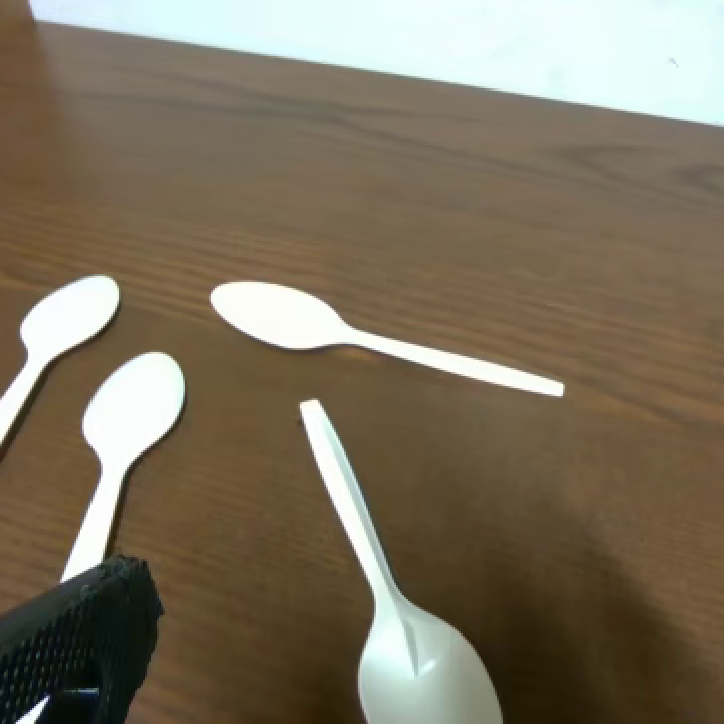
Determine the left-right offset of the white spoon at (73, 312) from the fingertips. (in cm) Answer: Left 18.5 cm
How far does the arm still need to advance before the fingertips are even with the white spoon at (73, 312)? (in cm) Answer: Approx. 22.4 cm
